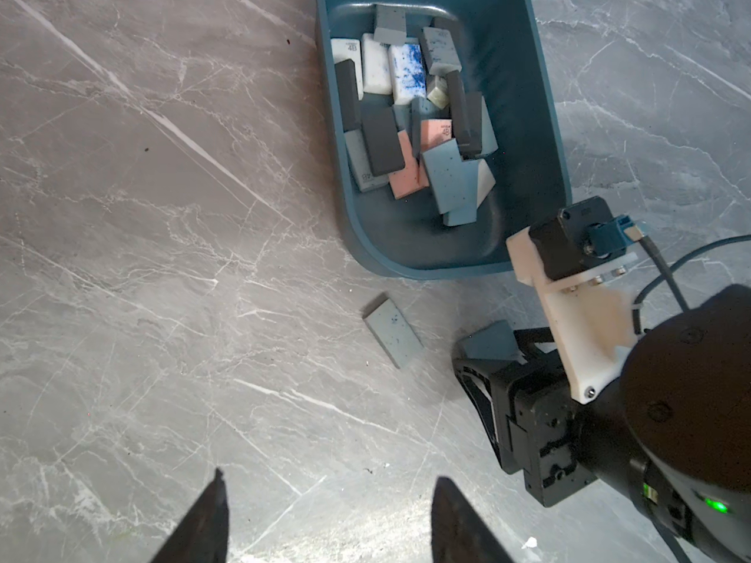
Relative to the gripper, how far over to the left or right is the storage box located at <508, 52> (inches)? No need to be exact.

right: 5 in

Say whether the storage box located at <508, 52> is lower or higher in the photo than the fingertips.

higher

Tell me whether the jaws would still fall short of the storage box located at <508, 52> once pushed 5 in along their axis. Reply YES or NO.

YES

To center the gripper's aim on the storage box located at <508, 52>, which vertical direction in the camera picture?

up

